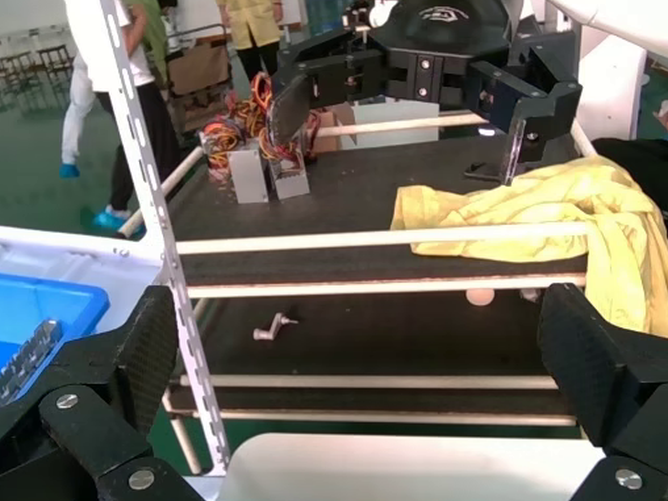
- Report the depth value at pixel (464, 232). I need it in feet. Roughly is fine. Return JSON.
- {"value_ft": 4}
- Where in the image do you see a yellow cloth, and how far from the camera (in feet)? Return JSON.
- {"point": [554, 207], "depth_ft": 4}
